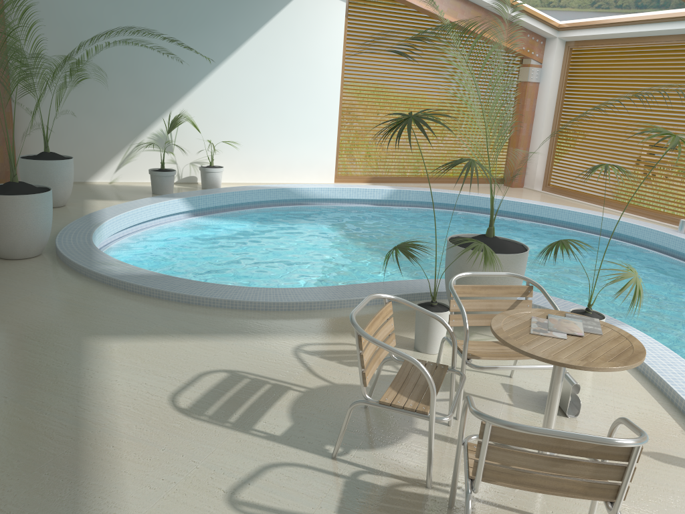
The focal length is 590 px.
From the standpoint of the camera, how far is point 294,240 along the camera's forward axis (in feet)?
26.6

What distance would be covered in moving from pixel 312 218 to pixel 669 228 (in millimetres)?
5513

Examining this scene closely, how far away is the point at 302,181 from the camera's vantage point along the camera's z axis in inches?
441

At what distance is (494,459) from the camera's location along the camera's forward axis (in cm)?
215

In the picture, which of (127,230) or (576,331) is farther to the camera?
(127,230)

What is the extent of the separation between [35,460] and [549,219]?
932 cm

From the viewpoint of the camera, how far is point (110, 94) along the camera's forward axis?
31.3 feet

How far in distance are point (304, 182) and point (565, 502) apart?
29.6 ft

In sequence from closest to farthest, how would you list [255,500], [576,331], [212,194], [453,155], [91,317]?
[255,500]
[576,331]
[91,317]
[212,194]
[453,155]

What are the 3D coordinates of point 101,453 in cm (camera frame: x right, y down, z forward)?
(-117, 95, 287)

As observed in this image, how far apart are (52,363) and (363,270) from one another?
154 inches

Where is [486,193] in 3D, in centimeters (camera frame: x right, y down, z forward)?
(284, -125, 1170)

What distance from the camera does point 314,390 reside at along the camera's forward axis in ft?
11.9

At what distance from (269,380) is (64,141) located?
7.50m

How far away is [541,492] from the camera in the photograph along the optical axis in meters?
2.27

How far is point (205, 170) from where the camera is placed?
9.87 meters

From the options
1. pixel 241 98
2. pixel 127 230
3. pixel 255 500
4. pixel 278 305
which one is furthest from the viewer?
pixel 241 98

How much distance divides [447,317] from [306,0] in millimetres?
7966

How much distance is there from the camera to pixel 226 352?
4.04 meters

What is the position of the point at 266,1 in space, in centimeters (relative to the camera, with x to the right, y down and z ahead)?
(-129, -435, 1007)

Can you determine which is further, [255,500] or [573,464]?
[255,500]

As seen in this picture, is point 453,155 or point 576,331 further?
point 453,155

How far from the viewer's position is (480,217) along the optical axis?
10.7 m
